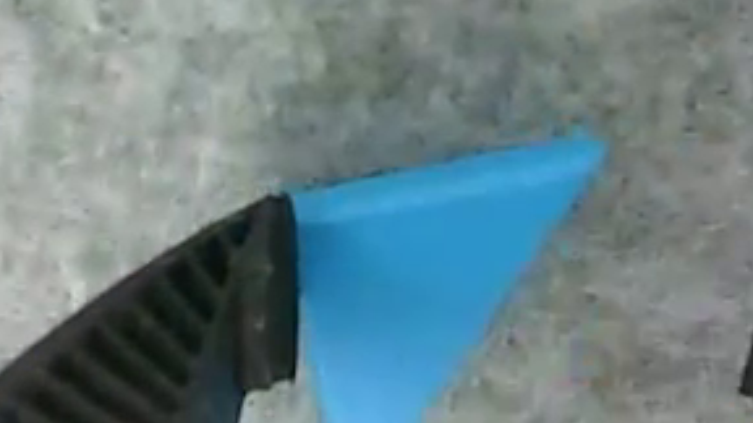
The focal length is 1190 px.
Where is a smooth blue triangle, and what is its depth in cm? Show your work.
Position in the image: (414, 254)
Edges: (294, 204), (485, 332)
Apparent size = sqrt((485 - 294)**2 + (332 - 204)**2) = 230 px
Actual size ~ 2.4 cm
Distance = focal length * actual size / apparent size = 1190 * 2.4 / 230 = 12.4 cm
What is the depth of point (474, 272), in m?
0.120
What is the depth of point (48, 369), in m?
0.096
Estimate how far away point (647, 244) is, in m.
0.131
